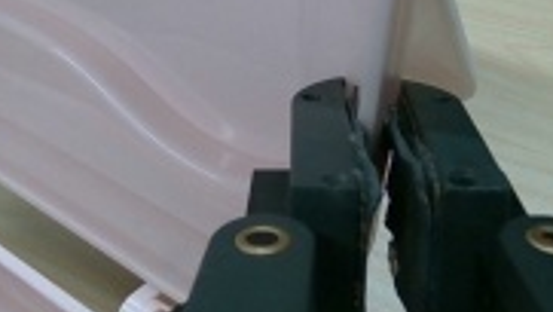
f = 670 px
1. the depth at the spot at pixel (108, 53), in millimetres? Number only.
168
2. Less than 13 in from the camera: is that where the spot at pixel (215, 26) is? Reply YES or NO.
YES
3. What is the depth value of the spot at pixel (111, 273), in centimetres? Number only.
29.6
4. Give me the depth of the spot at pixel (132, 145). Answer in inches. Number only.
6.5
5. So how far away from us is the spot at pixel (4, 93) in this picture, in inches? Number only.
7.2
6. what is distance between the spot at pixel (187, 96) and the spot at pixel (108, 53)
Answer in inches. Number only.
1.0
